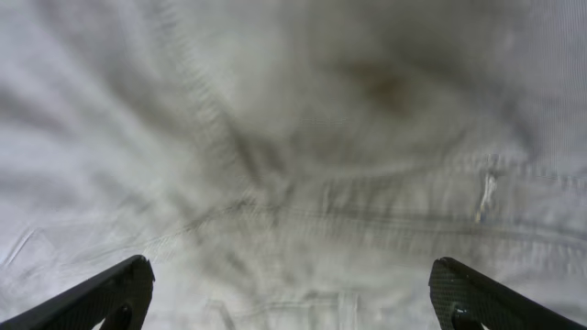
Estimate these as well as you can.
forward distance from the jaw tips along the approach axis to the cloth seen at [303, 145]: 56 millimetres
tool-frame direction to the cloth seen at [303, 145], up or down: up
